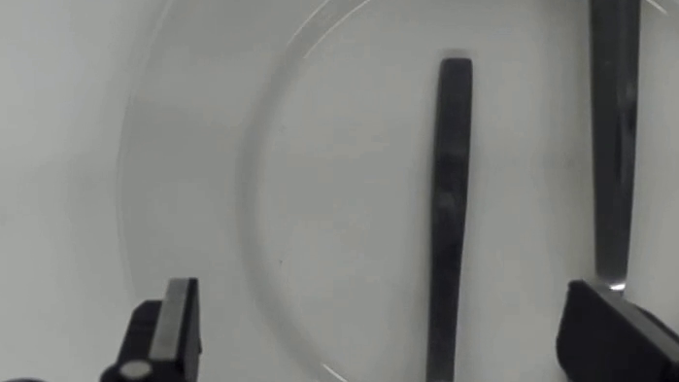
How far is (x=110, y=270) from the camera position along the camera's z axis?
0.242 m

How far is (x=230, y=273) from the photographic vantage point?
23.4 cm

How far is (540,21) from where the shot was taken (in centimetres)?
23.7

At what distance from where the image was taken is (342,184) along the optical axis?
0.783 ft

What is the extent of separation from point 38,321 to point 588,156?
20.9 cm

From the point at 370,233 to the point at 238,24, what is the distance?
0.086 metres

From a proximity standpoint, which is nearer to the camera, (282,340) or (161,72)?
(161,72)

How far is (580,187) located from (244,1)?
13.2 centimetres

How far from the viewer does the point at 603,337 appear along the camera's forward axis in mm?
146

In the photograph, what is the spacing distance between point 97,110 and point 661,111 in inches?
7.68

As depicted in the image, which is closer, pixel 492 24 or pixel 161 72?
pixel 161 72

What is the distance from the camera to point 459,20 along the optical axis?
0.235 meters

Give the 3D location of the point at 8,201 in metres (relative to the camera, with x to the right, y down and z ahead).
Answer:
(-0.124, 0.004, 0.236)

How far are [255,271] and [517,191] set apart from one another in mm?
96

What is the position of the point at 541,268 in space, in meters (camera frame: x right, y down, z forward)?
(0.070, 0.028, 0.248)

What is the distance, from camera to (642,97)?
9.54 inches

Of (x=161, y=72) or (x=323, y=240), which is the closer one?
(x=161, y=72)

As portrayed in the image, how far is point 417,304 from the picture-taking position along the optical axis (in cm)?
24.6

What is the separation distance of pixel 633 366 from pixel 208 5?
157mm

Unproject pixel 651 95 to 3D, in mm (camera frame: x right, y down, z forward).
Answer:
(103, -32, 242)

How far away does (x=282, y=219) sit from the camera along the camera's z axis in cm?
23.9
